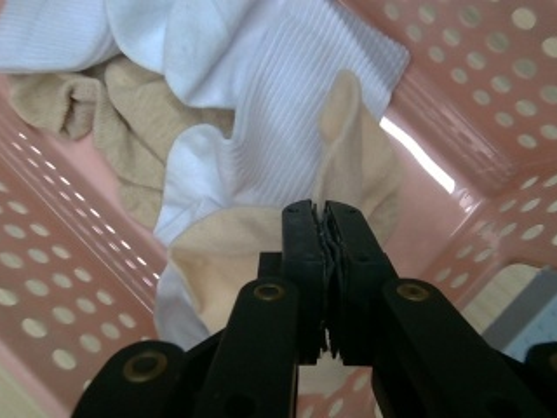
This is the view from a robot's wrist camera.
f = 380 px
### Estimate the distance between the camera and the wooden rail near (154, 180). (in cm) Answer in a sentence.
There isn't a wooden rail in this view.

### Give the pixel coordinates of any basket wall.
(2, 218)

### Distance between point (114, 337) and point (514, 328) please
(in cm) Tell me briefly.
approx 15.1cm

